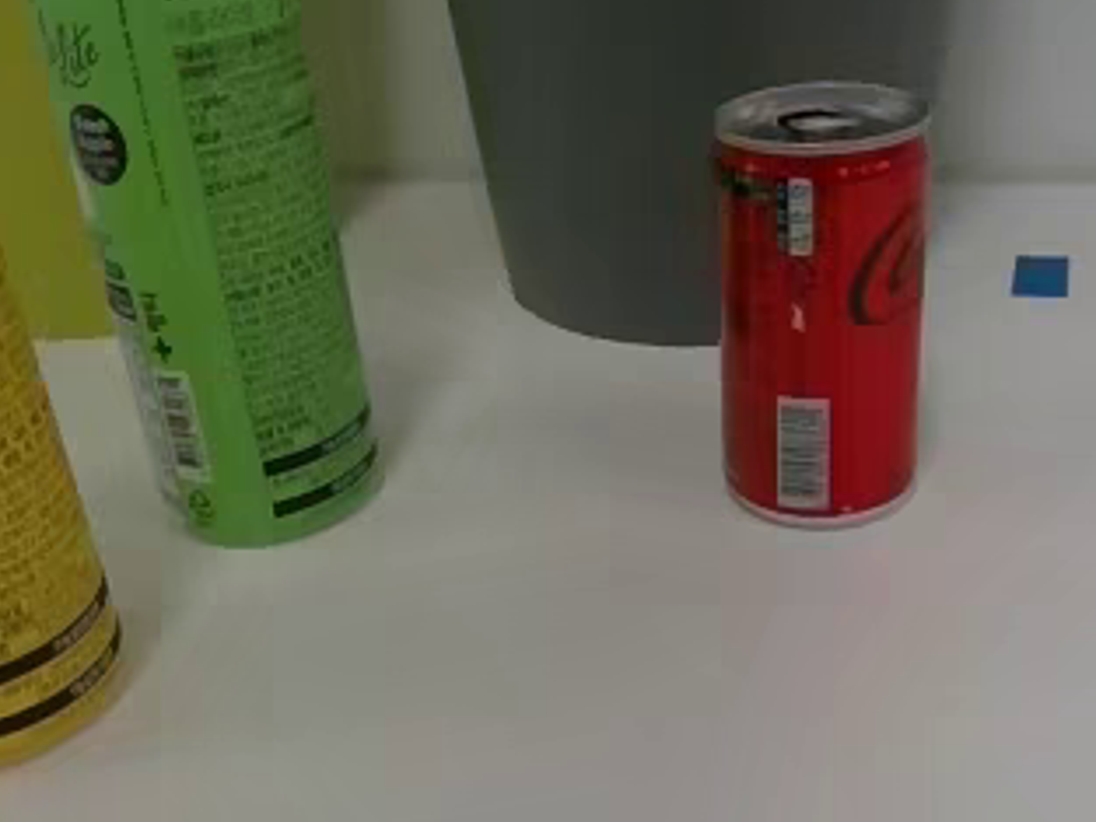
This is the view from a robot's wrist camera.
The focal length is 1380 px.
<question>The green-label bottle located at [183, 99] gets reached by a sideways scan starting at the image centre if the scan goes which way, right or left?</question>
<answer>left</answer>
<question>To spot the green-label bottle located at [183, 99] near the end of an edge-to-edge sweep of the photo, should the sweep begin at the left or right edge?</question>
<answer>right</answer>
